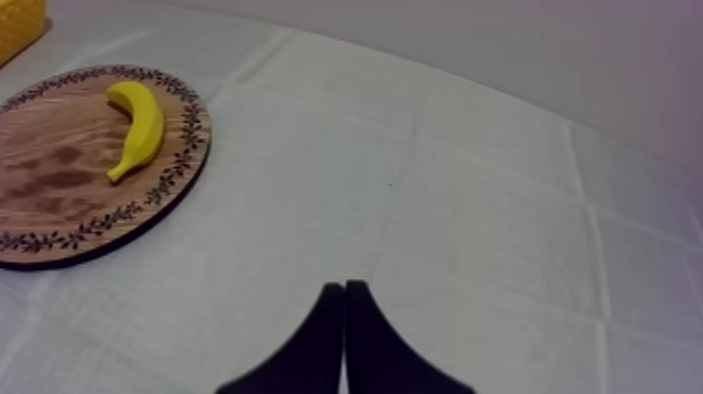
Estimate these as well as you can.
**Question:** how far away is the point at 444,228 from the camera in this shot
Use millimetres. Roughly is fine.
**Answer:** 378

**Question:** How far from the camera would you say the point at 515,63 is? Use millimetres. Roughly is fine.
**Answer:** 601

**Question:** Where along the depth axis is the point at 50,86, counting from the camera? Use millimetres. Roughly is fine.
**Answer:** 419

